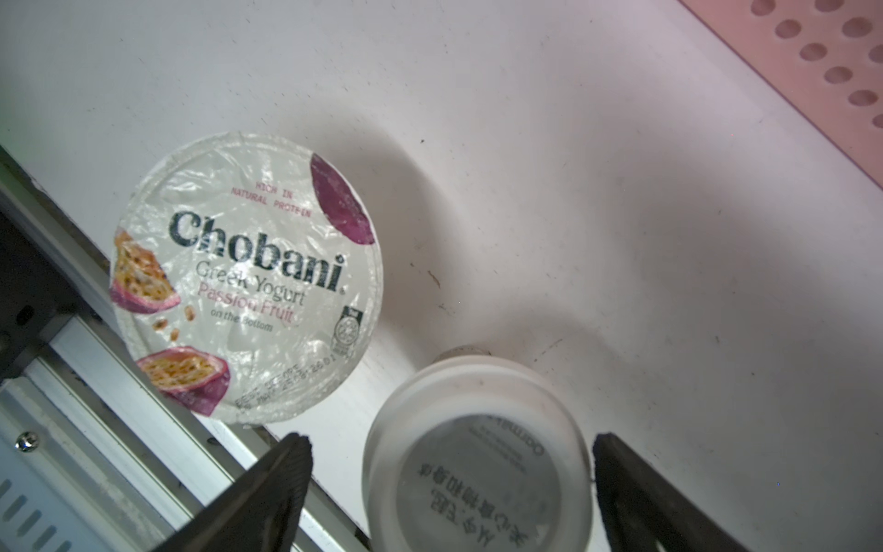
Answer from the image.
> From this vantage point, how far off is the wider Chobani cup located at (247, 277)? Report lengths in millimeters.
109
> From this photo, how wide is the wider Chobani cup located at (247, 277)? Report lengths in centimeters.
9.3
